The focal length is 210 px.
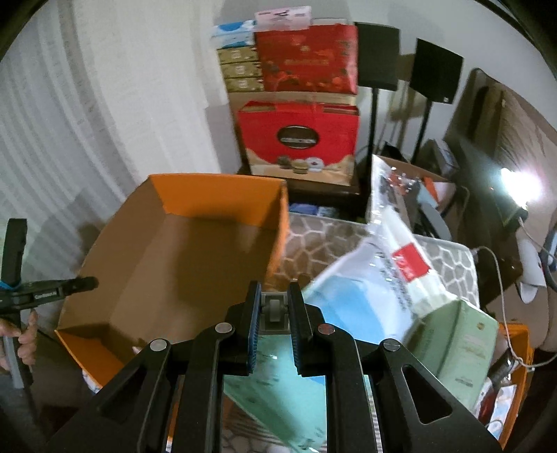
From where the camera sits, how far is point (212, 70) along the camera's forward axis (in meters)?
0.489

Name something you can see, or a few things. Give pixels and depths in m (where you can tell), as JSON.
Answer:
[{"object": "small grey caster wheel", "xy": [275, 312], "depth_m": 0.109}, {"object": "pale green carton", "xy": [456, 345]}]

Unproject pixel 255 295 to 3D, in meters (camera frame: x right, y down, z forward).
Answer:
(-0.009, 0.031, 0.099)

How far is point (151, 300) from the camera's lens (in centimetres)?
27.2

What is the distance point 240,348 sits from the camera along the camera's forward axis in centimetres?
6.8

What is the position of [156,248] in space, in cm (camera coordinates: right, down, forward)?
(-20.3, 2.9, 33.0)

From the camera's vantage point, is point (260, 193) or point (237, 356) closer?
point (237, 356)

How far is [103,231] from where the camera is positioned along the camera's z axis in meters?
0.246

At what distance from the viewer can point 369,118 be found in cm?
81.5

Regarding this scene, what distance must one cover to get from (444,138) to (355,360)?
115.5 cm

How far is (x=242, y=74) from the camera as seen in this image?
1.726 feet

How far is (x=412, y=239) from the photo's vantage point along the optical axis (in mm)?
207

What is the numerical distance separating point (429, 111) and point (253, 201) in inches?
32.67

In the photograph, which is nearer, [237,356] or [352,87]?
[237,356]

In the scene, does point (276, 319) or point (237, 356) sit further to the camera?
point (276, 319)

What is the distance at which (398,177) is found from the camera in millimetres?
605

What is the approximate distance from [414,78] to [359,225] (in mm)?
702

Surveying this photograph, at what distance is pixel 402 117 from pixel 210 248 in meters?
0.998
